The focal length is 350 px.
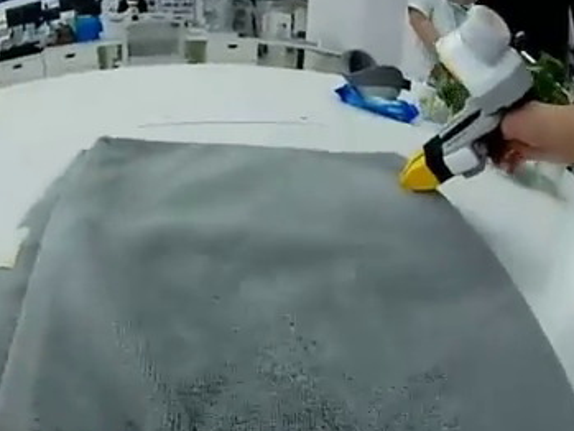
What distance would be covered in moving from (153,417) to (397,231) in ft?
0.704

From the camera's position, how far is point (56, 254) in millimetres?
156

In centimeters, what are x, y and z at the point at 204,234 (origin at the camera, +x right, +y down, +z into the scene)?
(-4.8, 1.1, 20.0)

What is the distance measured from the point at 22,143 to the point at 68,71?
230.0 centimetres

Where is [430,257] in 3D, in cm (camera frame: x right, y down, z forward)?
(10.5, 2.4, 23.7)

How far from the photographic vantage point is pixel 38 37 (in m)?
2.671

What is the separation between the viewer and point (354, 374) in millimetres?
142

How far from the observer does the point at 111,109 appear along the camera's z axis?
1.528 ft

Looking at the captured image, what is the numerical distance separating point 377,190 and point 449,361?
18.4cm

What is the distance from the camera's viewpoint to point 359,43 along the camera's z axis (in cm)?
288.4

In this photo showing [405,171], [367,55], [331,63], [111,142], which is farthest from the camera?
[331,63]

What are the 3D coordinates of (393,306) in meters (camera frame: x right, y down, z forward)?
(0.062, 0.047, 0.186)

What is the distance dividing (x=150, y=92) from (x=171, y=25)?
2.223m

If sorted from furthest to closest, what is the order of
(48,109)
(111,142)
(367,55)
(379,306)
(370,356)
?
(367,55)
(48,109)
(111,142)
(379,306)
(370,356)

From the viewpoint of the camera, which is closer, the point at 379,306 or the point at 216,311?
the point at 216,311

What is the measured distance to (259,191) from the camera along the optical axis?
0.262m

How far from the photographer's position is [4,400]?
0.293 feet

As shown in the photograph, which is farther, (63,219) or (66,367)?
(63,219)

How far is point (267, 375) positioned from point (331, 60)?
340.5cm

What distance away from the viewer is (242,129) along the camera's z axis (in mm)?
429

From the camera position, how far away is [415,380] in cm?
14.5

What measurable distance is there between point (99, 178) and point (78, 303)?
5.46 inches

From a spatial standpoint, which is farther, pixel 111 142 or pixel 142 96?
pixel 142 96
